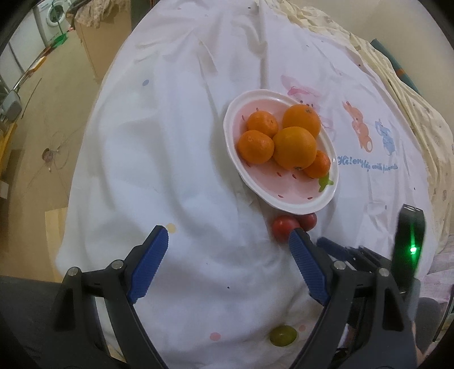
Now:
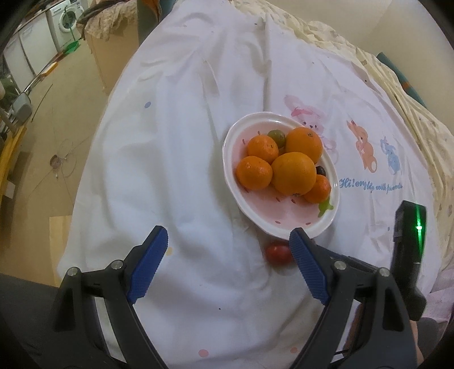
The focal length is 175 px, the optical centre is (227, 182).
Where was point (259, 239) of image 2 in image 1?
[264, 214]
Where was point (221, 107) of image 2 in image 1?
[220, 84]
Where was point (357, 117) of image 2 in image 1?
[353, 99]
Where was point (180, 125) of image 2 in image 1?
[180, 101]
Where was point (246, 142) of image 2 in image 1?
[245, 118]
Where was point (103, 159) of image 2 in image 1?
[100, 138]
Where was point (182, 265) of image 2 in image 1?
[187, 243]
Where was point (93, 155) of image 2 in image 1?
[89, 137]
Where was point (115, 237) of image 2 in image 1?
[116, 218]
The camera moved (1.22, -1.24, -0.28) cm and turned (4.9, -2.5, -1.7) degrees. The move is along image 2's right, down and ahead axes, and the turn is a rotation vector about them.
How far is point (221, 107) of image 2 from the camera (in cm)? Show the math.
Match in image 1: (220, 84)
Lens distortion: too large to triangulate
Depth by eye ~ 25.1 cm
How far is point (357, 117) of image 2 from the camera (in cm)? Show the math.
Match in image 1: (353, 99)
Lens distortion: too large to triangulate
Depth by eye ~ 35.8 cm
